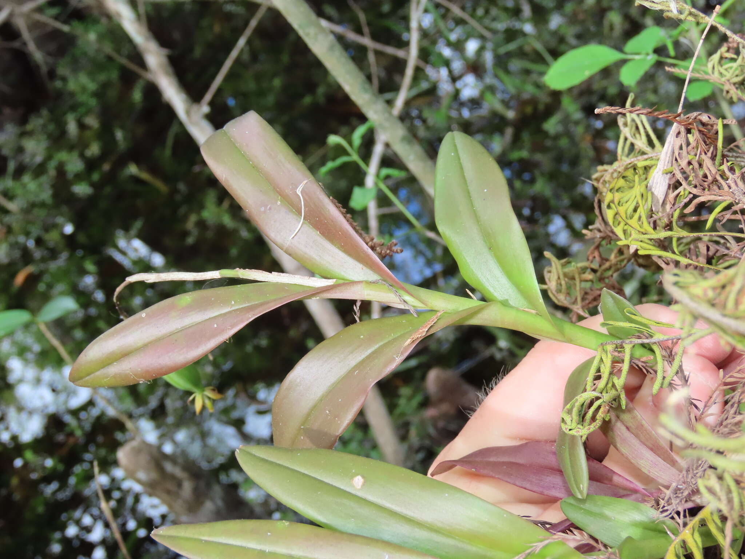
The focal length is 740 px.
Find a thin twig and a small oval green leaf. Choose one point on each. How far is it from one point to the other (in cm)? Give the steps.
Thin twig: pixel (668, 149), depth ≈ 24.8 cm
Small oval green leaf: pixel (483, 224), depth ≈ 26.5 cm
Gap across the image ≈ 6.4 cm
Depth gap = 26.5 - 24.8 = 1.7 cm
Straight-line distance = √(gap across the image² + depth gap²) = √(6.4² + 1.7²) = 6.6 cm
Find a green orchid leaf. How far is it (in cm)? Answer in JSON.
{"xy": [177, 332], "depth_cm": 24.7}
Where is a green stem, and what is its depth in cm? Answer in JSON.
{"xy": [451, 302], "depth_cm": 25.4}
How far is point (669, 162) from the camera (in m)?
0.25
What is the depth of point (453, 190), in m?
0.27
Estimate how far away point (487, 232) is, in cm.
26.4
